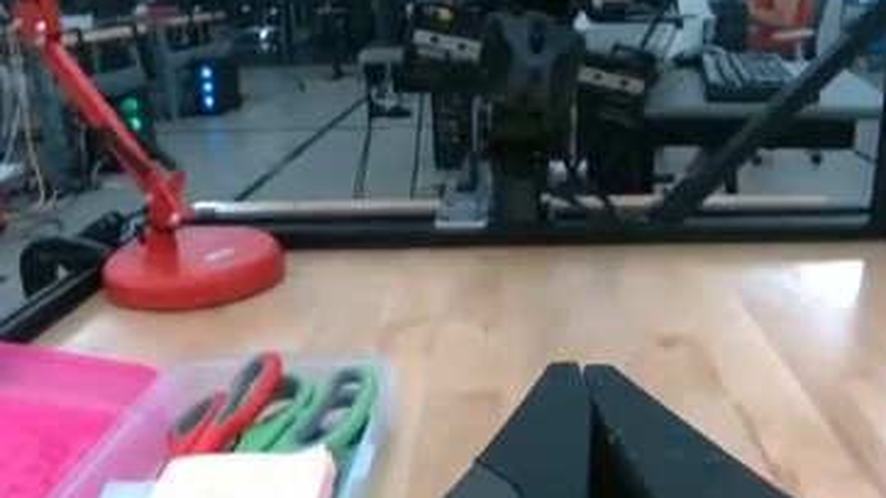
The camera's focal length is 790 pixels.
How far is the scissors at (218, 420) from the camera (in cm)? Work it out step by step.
Real size: about 6.7 cm
Edge pixels: (173, 456), (281, 372)
Size in pixels = sqrt((281 - 173)^2 + (456 - 372)^2) = 137 px
Depth = focal length * real size / size in pixels = 790 * 6.7 / 137 = 38.6 cm
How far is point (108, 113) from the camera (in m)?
0.67
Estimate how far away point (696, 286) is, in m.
0.66
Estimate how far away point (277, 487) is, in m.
0.33
